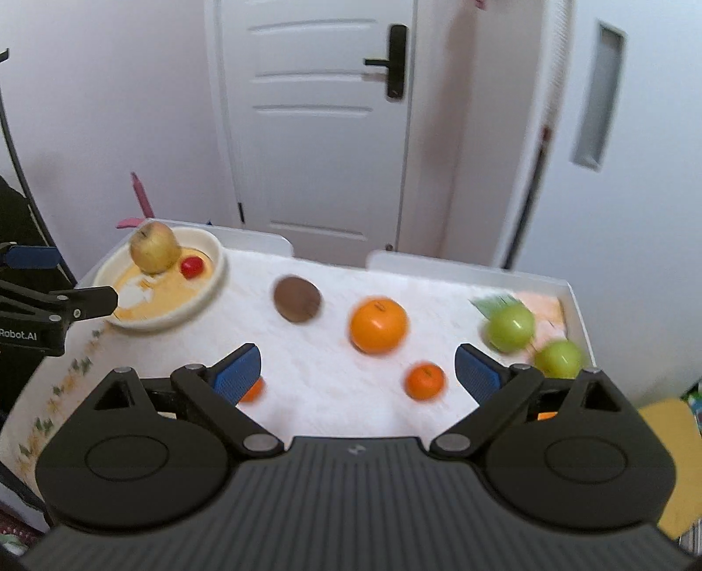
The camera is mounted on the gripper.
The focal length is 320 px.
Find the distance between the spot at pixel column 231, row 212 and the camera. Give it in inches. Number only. 59.5
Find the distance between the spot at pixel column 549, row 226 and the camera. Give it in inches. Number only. 16.0
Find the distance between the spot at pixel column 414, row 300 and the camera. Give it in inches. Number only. 15.6
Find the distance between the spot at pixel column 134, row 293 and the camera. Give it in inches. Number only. 14.8
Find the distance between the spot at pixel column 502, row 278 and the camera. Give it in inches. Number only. 15.3
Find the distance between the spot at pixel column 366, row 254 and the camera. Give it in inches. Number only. 59.9
